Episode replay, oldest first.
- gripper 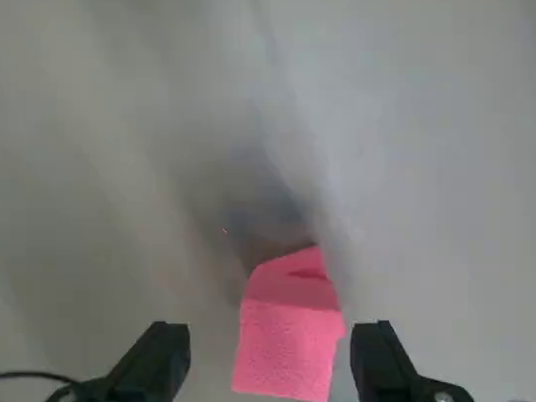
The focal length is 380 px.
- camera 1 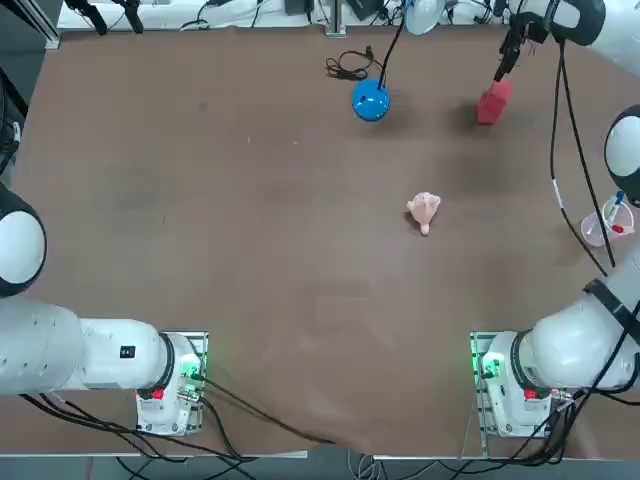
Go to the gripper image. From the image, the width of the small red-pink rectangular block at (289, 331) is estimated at 6 cm.
